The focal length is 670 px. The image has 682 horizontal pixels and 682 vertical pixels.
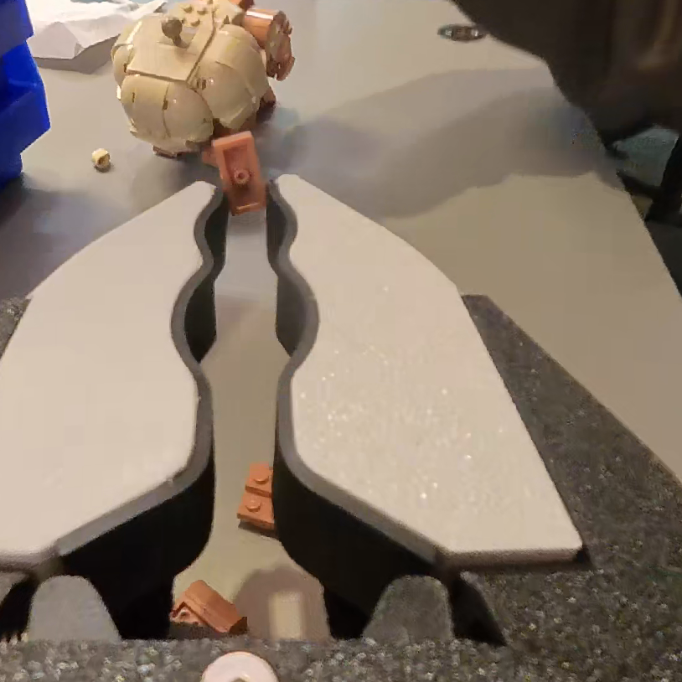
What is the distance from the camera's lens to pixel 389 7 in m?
0.533

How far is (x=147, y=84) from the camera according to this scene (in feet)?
0.972

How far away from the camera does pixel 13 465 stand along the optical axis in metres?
0.070

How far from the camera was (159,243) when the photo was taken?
10.2 cm

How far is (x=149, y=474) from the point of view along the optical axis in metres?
0.071

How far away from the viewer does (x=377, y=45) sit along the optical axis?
47.6 cm

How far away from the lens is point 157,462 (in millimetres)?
73

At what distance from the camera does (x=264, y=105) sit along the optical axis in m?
0.407

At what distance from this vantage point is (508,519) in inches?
2.86
